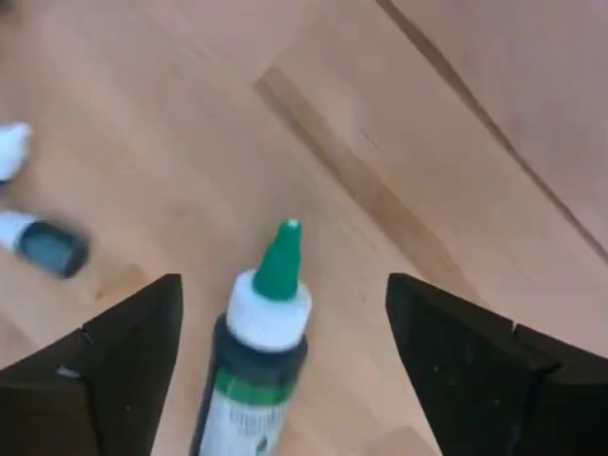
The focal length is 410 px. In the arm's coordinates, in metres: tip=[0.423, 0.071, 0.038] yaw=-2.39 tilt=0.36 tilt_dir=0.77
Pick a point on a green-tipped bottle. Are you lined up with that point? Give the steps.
Green-tipped bottle: pixel (259, 343)
Where the gripper would land: (327, 238)
Offset right in the image ~ -0.013 m
Offset up in the image ~ -0.025 m
Image right, in the arm's axes = (cos(yaw), sin(yaw)) = (cos(-2.39), sin(-2.39)) = (-0.731, -0.683)
Image up, in the arm's axes = (-sin(yaw), cos(yaw)) = (0.683, -0.731)
Move = offset right * image right + offset up * image up = -0.013 * (-0.731, -0.683) + (-0.025) * (0.683, -0.731) = (-0.008, 0.027) m
Goal = tip + move = (0.423, 0.071) + (-0.008, 0.027) = (0.415, 0.098) m
Distance to move = sqrt((-0.008)**2 + 0.027**2) = 0.028 m
Lined up (within 0.02 m)? 0.028 >= 0.02, so no
